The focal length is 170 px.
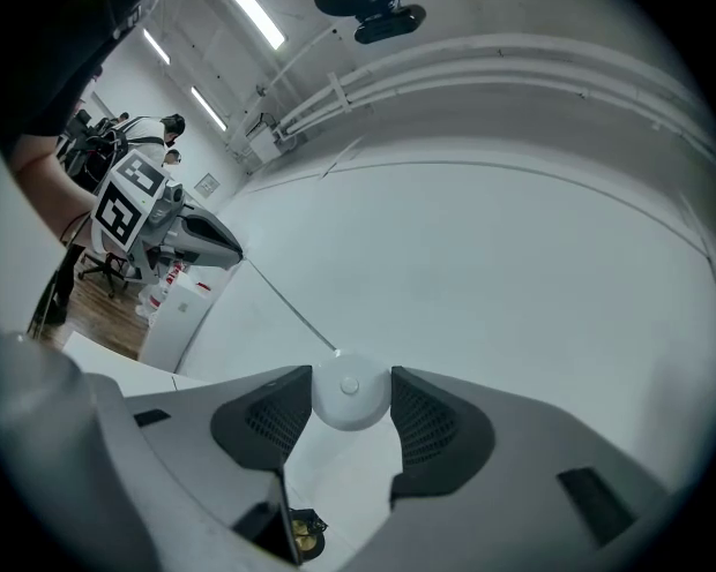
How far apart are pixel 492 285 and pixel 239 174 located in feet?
18.735

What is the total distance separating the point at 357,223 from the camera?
0.747 meters

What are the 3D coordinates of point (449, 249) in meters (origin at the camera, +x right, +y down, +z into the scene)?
(0.291, -0.114, 0.510)

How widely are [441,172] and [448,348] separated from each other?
762 millimetres

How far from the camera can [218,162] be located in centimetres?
315.6

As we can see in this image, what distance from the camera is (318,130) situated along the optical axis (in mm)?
2260

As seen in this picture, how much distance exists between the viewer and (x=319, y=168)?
127.7 centimetres

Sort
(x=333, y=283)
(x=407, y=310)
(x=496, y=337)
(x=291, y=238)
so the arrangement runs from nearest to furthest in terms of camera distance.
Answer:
(x=496, y=337)
(x=407, y=310)
(x=333, y=283)
(x=291, y=238)

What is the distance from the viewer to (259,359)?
2.064 feet

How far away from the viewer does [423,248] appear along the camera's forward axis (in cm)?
55.2

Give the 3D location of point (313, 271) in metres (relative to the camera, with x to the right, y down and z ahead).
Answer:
(-0.188, -0.061, 0.721)

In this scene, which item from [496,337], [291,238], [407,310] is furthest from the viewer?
[291,238]

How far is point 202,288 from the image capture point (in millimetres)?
1047

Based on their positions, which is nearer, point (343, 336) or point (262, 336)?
point (343, 336)

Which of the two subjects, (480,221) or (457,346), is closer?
(457,346)

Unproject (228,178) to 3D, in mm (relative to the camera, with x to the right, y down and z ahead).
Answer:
(-3436, -2850, 3503)

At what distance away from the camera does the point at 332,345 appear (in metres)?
0.531

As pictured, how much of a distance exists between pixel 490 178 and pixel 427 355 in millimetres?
748

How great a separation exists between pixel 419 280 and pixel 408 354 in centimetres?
21.7

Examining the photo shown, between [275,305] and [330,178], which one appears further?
[330,178]

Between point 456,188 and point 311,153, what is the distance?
1.772 m

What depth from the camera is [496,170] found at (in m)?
0.562

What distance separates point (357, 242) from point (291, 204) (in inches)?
31.30
